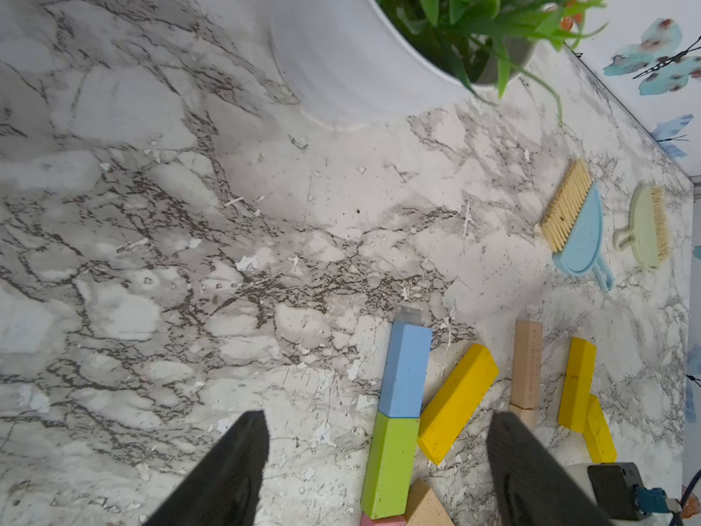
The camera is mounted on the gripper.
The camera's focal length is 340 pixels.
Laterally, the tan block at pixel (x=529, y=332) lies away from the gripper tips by 15.0 cm to the right.
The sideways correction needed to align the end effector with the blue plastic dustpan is 24.4 cm to the right.
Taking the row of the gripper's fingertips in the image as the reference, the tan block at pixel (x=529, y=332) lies above it.
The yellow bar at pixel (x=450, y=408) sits 27.0 cm from the camera.
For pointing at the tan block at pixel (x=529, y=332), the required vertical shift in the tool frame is down.
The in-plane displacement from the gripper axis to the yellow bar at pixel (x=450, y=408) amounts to 5.9 cm to the right and 15.1 cm down.
